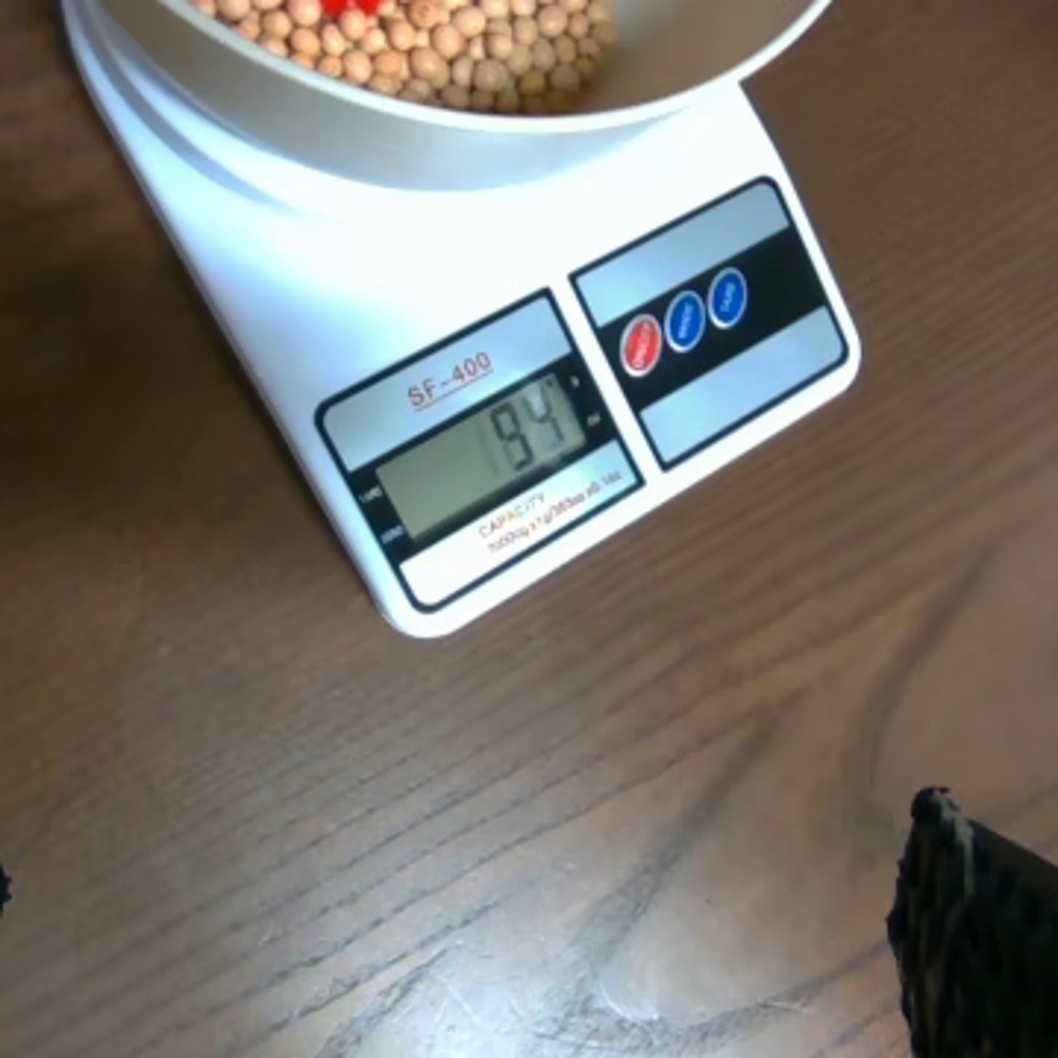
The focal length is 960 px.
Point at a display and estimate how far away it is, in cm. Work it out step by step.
Location: (515, 439)
Endpoints: (396, 505), (573, 406)
Span in pixels = √((573 − 396)² + (505 − 406)²) = 203 px
True span ≈ 5.1 cm
Depth = focal length × true span / span in pixels = 960 × 5.1 / 203 = 24.1 cm
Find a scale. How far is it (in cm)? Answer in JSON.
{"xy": [527, 348], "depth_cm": 23.2}
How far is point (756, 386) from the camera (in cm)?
25.2
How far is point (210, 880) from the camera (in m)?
0.219
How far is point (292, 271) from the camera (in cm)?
21.6
